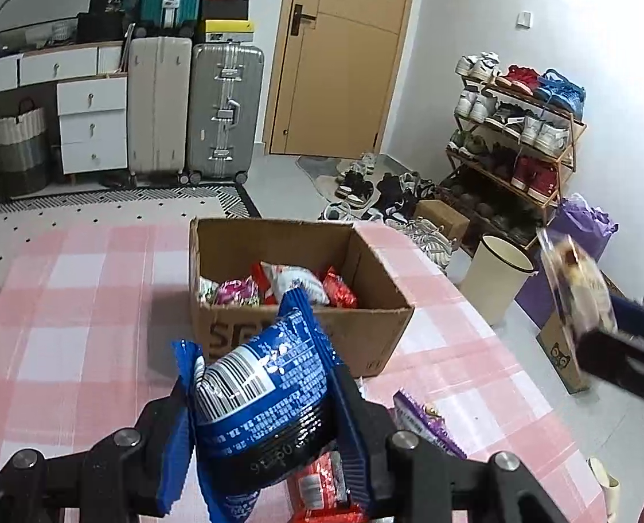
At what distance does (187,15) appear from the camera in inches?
53.31

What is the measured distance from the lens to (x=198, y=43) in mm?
1505

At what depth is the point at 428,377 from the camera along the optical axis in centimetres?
41.4

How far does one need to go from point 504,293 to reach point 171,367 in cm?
128.1

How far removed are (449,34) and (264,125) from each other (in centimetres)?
159.6

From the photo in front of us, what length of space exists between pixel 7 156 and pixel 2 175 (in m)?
0.141

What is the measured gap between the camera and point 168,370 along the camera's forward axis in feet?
1.089

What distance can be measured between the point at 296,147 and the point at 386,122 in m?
0.859

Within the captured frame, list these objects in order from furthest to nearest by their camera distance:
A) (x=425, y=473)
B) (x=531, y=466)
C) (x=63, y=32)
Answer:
(x=63, y=32) > (x=531, y=466) > (x=425, y=473)

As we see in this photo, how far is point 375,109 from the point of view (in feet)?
8.984

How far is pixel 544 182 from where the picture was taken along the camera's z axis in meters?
1.449

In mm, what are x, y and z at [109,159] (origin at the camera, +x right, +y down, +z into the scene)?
(-1079, -554, 1544)

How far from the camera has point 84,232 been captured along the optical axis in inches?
19.38

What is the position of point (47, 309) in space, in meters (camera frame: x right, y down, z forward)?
(-0.340, 0.057, 0.343)

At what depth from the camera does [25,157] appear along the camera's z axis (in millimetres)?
1291

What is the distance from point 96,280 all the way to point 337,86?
8.232 ft

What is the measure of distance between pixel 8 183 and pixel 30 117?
0.384 metres

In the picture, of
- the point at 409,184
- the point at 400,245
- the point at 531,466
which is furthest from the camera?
the point at 409,184

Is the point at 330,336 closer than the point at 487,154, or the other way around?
the point at 330,336

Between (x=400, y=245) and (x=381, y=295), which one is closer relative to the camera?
(x=381, y=295)

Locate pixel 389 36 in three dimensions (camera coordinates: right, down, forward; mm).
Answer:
(606, -1785, 2392)

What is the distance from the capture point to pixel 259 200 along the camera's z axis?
179.3cm
